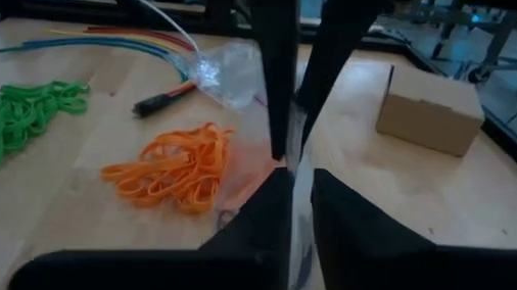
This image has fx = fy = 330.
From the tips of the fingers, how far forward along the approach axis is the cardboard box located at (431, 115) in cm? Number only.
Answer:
25
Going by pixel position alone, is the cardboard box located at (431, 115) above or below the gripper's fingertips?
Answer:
above
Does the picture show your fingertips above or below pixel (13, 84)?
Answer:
below
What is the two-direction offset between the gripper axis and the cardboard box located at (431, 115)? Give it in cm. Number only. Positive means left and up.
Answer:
[-17, -6]
